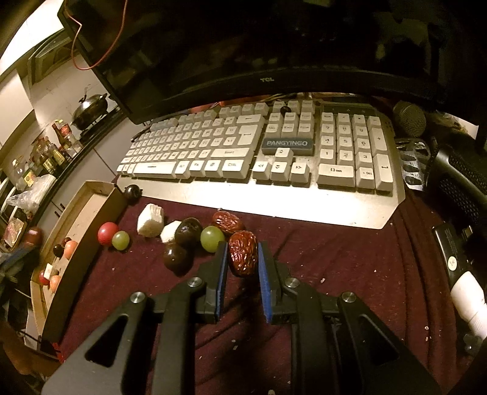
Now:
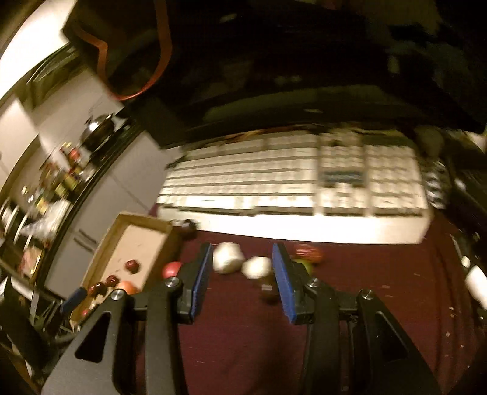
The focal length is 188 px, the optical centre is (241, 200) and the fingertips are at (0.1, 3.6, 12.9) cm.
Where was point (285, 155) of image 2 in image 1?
[230, 122]
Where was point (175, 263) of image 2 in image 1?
[109, 223]
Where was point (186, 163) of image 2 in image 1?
[147, 134]
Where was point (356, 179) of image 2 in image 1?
[301, 146]
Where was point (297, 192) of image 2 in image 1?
[229, 156]
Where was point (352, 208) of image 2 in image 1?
[289, 175]
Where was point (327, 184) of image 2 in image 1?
[268, 151]
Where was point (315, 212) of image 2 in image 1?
[248, 179]
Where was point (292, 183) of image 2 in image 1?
[229, 148]
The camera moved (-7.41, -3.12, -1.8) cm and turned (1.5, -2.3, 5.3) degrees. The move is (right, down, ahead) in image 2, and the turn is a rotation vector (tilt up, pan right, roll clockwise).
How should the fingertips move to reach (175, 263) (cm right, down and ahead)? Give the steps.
Same point in image 1: (109, 223)
Lens distortion: too large to triangulate
Depth ~ 22.2 cm
Right of the camera ~ -8.5 cm
Down from the camera ~ 8.2 cm
Offset = (right, down, depth) - fingertips = (-8.5, 8.2, 22.2) - (0.1, 3.6, 12.9) = (-8.6, 4.6, 9.3) cm
If I closed now, would that point be between the fingertips? no
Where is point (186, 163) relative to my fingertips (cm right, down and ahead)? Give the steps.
Same point in image 1: (147, 134)
Lens distortion: too large to triangulate
Depth ~ 34.0 cm
Right of the camera ~ -10.5 cm
Down from the camera ~ -7.0 cm
Offset = (right, down, depth) - fingertips = (-10.5, -7.0, 34.0) - (0.1, 3.6, 12.9) = (-10.6, -10.6, 21.1) cm
If I closed now, would that point be between the fingertips? no
